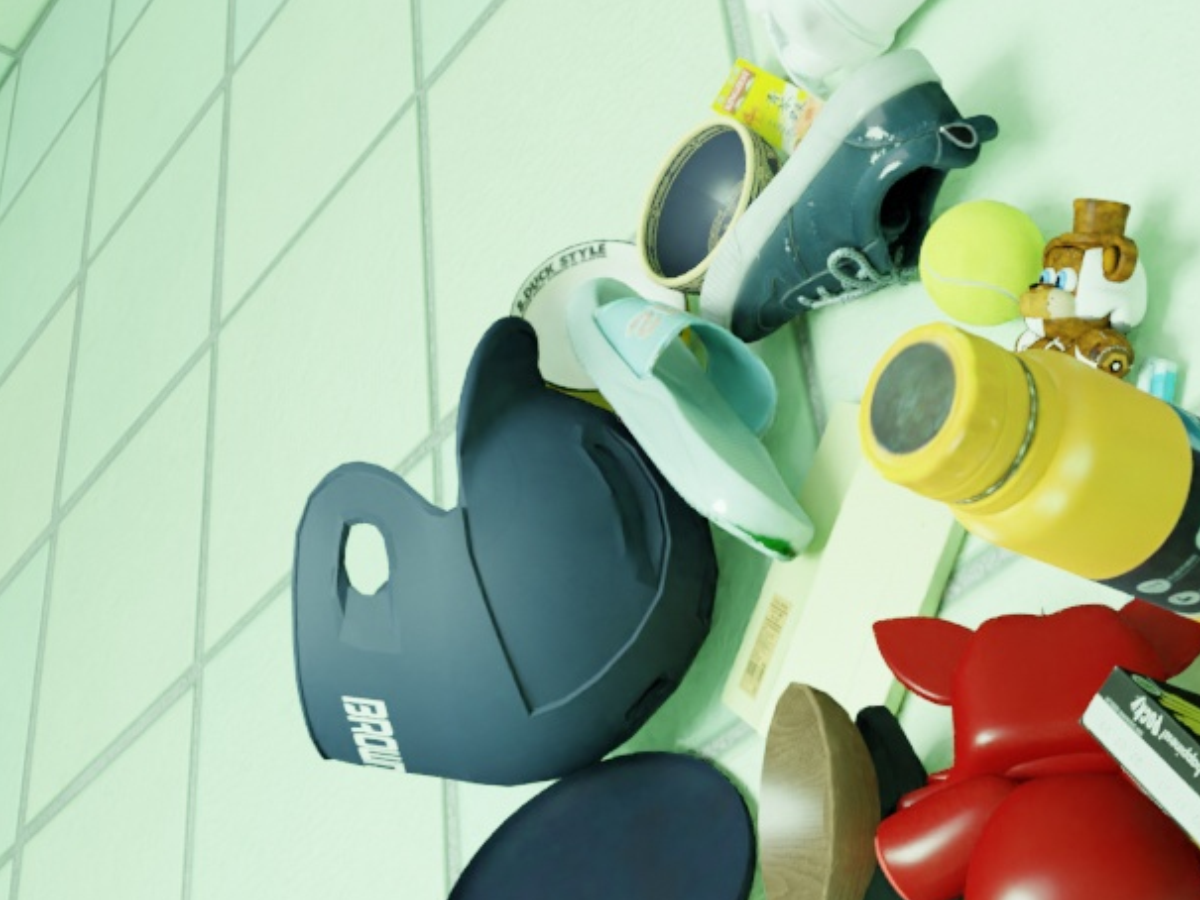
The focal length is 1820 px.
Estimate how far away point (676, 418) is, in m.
0.994
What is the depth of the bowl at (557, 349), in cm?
118.6
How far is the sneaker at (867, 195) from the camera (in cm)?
102.5
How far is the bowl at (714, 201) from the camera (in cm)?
114.0
